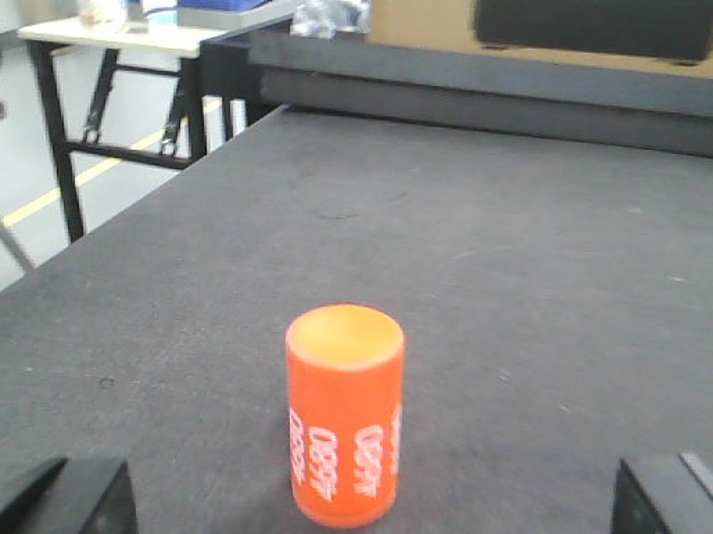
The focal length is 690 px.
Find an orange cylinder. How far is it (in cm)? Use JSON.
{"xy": [346, 350], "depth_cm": 26.4}
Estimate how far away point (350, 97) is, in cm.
77.6
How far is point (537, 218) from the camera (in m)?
0.595
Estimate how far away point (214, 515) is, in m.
0.294
